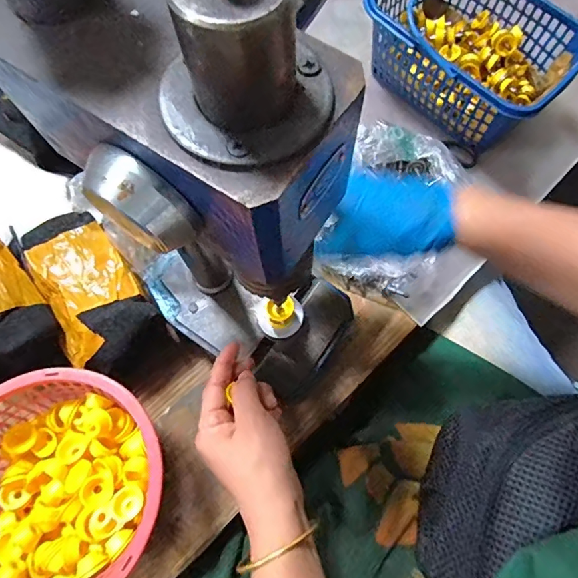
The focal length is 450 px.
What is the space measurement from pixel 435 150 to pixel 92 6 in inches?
16.36

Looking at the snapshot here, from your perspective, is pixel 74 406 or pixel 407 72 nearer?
pixel 74 406

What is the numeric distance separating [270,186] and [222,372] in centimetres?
27.3

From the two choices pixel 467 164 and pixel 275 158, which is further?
pixel 467 164

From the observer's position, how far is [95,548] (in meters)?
0.394

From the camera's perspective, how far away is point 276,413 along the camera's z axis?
38.3 centimetres

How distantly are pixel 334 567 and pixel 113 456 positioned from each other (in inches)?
8.31

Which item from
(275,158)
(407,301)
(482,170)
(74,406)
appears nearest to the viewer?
(275,158)

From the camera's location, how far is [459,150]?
53.5 centimetres

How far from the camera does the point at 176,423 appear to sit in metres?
0.474

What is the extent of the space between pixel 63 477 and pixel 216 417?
0.155m

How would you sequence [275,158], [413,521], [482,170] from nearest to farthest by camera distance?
[275,158] → [413,521] → [482,170]

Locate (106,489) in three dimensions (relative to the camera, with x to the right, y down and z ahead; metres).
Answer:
(-0.150, 0.165, 0.410)

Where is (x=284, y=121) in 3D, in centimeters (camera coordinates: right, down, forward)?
(-0.1, -5.3, 13.6)

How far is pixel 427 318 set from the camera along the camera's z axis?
0.493 metres

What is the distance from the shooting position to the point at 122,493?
0.394m

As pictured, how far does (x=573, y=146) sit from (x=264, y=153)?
1.959ft

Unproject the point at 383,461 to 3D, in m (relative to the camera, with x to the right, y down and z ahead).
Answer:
(0.092, 0.161, 0.444)

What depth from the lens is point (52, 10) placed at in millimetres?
152

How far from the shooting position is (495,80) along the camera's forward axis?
0.513 m

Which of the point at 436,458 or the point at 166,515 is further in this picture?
the point at 166,515

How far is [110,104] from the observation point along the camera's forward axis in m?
0.144

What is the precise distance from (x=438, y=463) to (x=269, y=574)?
0.160m
